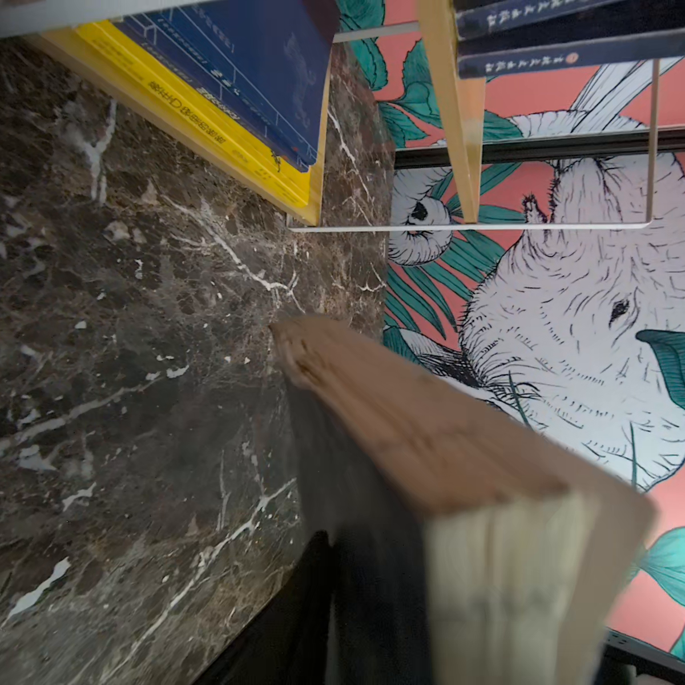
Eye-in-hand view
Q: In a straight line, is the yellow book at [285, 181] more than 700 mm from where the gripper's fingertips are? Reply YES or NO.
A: NO
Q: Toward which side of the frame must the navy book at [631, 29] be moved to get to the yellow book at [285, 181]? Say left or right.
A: left
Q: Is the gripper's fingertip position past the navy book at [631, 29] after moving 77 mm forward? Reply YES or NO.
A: NO
